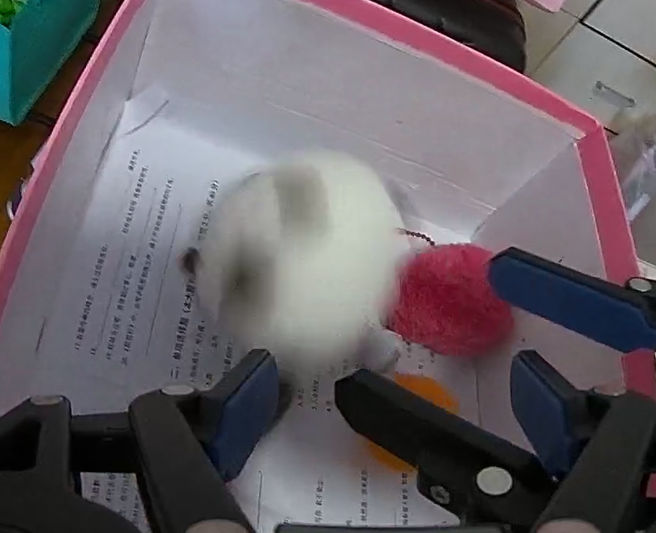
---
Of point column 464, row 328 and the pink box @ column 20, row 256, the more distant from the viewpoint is point column 464, row 328.
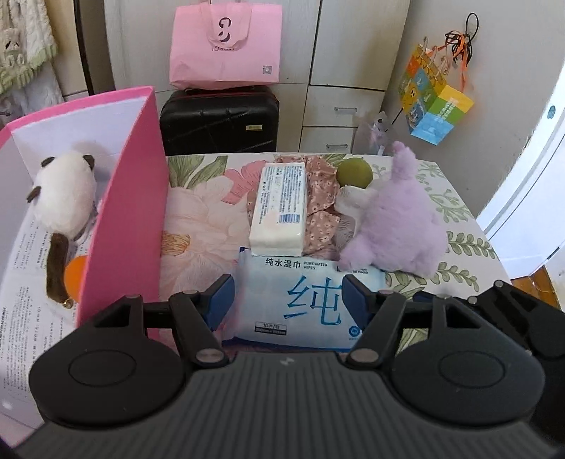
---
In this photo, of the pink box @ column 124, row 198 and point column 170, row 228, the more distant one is point column 170, row 228.
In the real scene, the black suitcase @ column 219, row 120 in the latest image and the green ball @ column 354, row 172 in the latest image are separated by 55 centimeters, point to point.
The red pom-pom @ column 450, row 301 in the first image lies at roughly 26 centimeters from the camera.
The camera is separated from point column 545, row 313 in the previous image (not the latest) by 18 centimeters.
